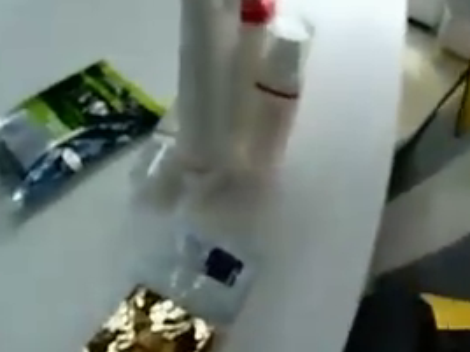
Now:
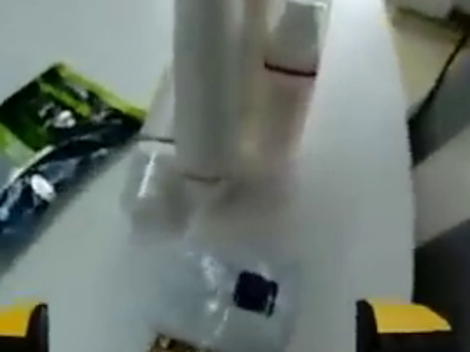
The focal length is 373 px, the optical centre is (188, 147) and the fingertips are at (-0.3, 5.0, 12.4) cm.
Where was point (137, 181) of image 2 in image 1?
[147, 164]
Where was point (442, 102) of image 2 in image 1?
[430, 134]
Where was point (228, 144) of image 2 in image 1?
[216, 145]
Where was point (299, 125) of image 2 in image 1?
[282, 138]
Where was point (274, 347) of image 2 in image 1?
[229, 311]
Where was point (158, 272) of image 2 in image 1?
[152, 238]
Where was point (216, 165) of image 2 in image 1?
[204, 160]
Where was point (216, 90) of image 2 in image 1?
[205, 98]
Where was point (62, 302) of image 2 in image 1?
[70, 248]
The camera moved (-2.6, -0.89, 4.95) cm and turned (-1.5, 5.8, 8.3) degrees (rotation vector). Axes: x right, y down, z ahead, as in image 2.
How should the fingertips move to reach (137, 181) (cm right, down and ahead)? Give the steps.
Same point in image 1: (147, 164)
Lens distortion: small
Corrected for the turn = (147, 164) rotated by (1.5, -5.8, -8.3) degrees = (111, 163)
Parallax in x = 111 - 137 = -26 px
Pixels from centre = 111 - 188 = -77 px
Depth = (focal length * move right - pixels from centre * move ahead) / parallax = (373 * (-2.6) - (-77) * 4.95) / (-26) = (-969.8 - (-381.15)) / (-26) = -588.65 / (-26) = 22.6 cm
Right of the camera = (x - centre x) * depth / focal length = (137 - 188) * 22.6 / 373 = -3.1 cm
Down from the camera = (y - centre y) * depth / focal length = (181 - 147) * 22.6 / 373 = 2.1 cm
Offset = (right, down, depth) - fingertips = (-3.1, 2.1, 22.6) - (-0.3, 5.0, 12.4) = (-2.8, -2.9, 10.2) cm
If I closed now, would that point be between the fingertips? no
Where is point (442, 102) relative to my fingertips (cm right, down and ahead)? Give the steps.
Same point in image 1: (430, 134)
Lens distortion: too large to triangulate
Estimated depth ≈ 24.1 cm
Right of the camera ≈ 19.9 cm
Down from the camera ≈ -3.6 cm
Offset = (right, down, depth) - fingertips = (19.9, -3.6, 24.1) - (-0.3, 5.0, 12.4) = (20.2, -8.6, 11.7) cm
If I closed now, would that point be between the fingertips? no
